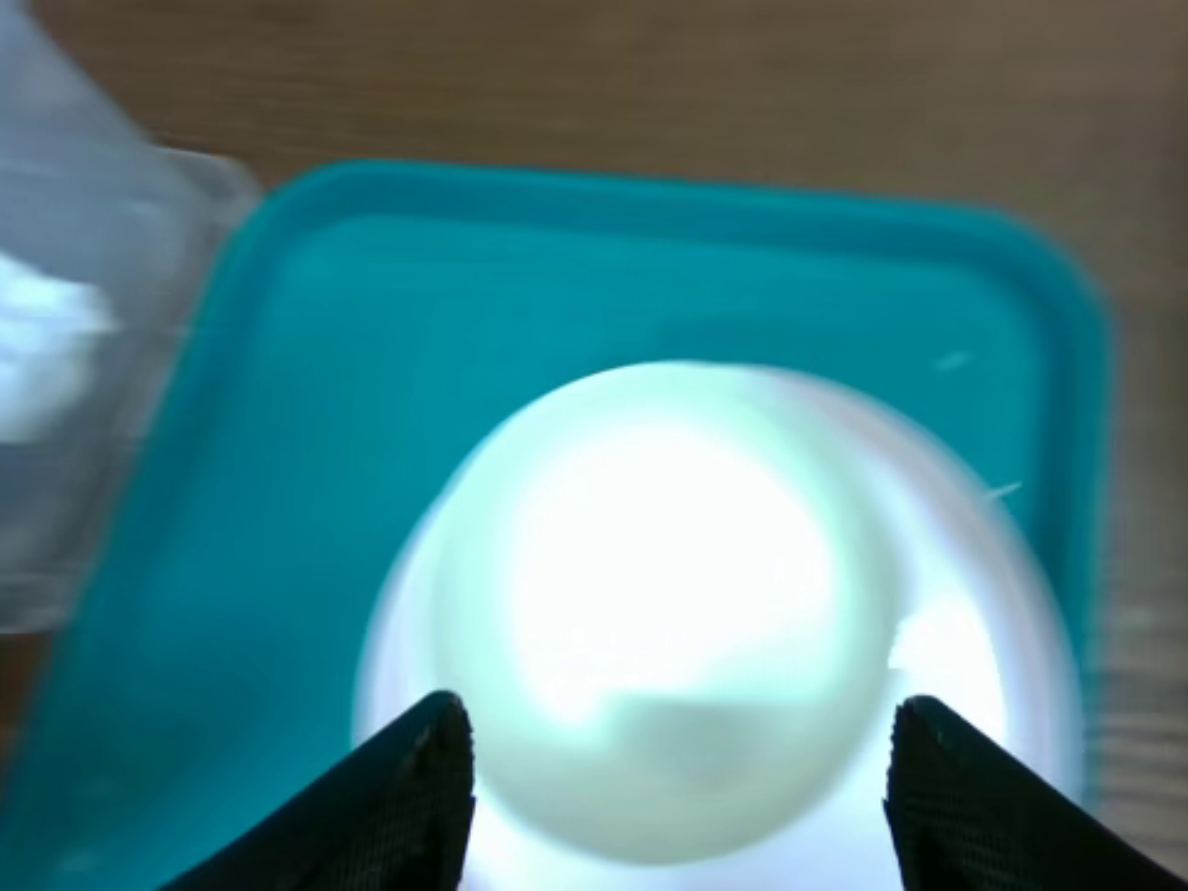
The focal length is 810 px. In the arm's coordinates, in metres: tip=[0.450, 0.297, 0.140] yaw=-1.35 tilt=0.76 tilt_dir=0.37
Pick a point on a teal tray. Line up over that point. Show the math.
Teal tray: pixel (434, 288)
Spot straight below the gripper: (747, 719)
Offset right in the image ≈ -0.112 m
Offset up in the image ≈ 0.146 m
Image right, in the arm's axes = (cos(yaw), sin(yaw)) = (cos(-1.35), sin(-1.35)) = (0.219, -0.976)
Image up, in the arm's axes = (-sin(yaw), cos(yaw)) = (0.976, 0.219)
Move = offset right × image right + offset up × image up = -0.112 × (0.219, -0.976) + 0.146 × (0.976, 0.219) = (0.118, 0.141) m
Goal = tip + move = (0.450, 0.297) + (0.118, 0.141) = (0.568, 0.438) m
Length of the move = √(0.118² + 0.141²) = 0.184 m
Lined up to begin with (within 0.02 m)? 0.184 ≥ 0.02, so no
